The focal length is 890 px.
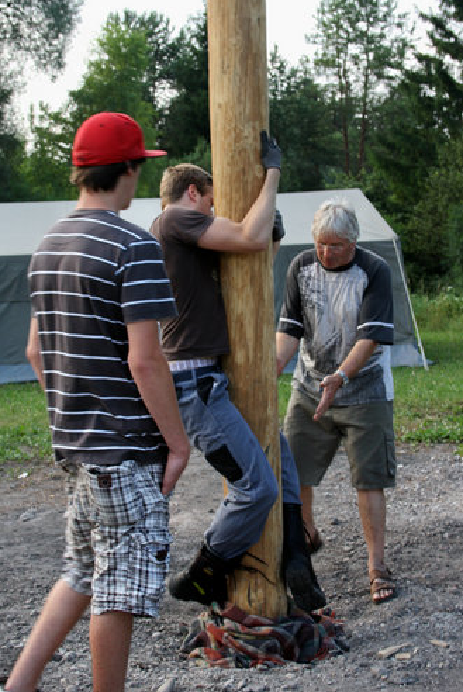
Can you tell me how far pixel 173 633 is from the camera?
13.8 ft

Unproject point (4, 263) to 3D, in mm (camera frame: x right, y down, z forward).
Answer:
(-3788, -1377, 14945)

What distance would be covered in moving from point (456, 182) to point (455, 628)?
33168 millimetres

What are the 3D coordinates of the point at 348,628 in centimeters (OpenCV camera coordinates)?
(54, 130, 414)

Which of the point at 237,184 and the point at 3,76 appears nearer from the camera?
the point at 237,184

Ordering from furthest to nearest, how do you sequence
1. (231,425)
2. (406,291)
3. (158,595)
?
1. (406,291)
2. (231,425)
3. (158,595)

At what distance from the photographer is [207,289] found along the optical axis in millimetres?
3708

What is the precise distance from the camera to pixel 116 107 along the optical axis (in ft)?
149

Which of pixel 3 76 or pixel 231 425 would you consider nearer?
pixel 231 425

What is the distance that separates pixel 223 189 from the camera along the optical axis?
12.3 ft

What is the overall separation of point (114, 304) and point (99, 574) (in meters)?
0.86

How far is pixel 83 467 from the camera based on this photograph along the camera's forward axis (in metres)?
2.86

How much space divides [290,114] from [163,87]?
9799 millimetres

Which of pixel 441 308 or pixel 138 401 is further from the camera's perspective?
pixel 441 308

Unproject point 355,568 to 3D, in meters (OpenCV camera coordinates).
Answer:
(0.69, 1.24, 4.96)

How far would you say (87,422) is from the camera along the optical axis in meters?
2.85

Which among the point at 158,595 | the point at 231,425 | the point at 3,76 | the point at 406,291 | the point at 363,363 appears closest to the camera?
the point at 158,595

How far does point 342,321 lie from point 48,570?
7.13ft

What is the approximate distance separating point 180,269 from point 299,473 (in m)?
1.57

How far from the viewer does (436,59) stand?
138ft

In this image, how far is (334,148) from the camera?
5294 centimetres

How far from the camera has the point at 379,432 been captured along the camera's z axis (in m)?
4.55

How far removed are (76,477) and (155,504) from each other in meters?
0.28
